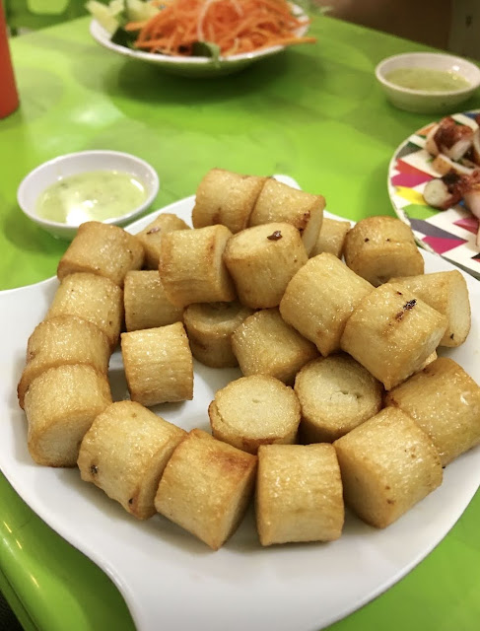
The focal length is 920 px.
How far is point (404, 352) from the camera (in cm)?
37.7
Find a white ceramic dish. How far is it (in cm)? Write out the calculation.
Position in the image: (81, 167)
Edge pixels: (17, 196), (155, 171)
Span in pixels = sqrt((155 - 17)^2 + (196 - 171)^2) = 140 px
Actual span: about 8.2 cm
Depth = focal length * actual span / span in pixels = 920 * 8.2 / 140 = 53.9 cm
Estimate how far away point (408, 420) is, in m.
0.37
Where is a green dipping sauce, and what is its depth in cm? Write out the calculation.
Position in the image: (91, 197)
Edge pixels: (36, 206), (146, 188)
Span in pixels = sqrt((146 - 36)^2 + (206 - 188)^2) = 111 px
Actual span: about 6.4 cm
Depth = focal length * actual span / span in pixels = 920 * 6.4 / 111 = 53.0 cm
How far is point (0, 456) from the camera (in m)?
0.37
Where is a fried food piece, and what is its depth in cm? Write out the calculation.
Position in the image: (128, 455)
Edge pixels: (125, 510), (132, 401)
Span in pixels = sqrt((132 - 125)^2 + (510 - 401)^2) = 109 px
Actual span: about 4.3 cm
Depth = focal length * actual span / span in pixels = 920 * 4.3 / 109 = 36.3 cm
